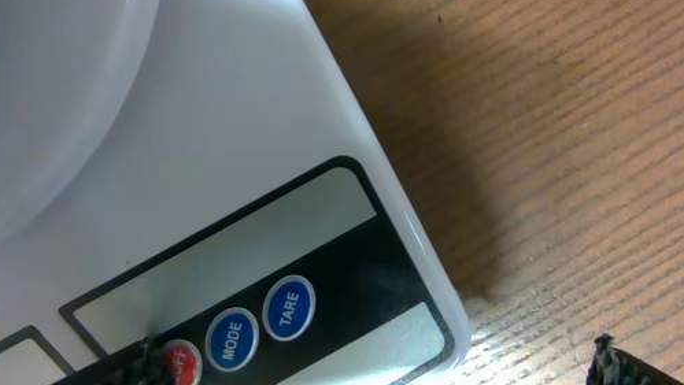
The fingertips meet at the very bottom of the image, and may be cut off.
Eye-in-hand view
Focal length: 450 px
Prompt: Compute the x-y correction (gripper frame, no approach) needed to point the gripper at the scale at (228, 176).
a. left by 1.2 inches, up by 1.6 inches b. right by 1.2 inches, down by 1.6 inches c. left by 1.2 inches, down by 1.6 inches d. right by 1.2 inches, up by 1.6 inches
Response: a

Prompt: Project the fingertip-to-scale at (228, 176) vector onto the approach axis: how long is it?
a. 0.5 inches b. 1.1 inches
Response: a

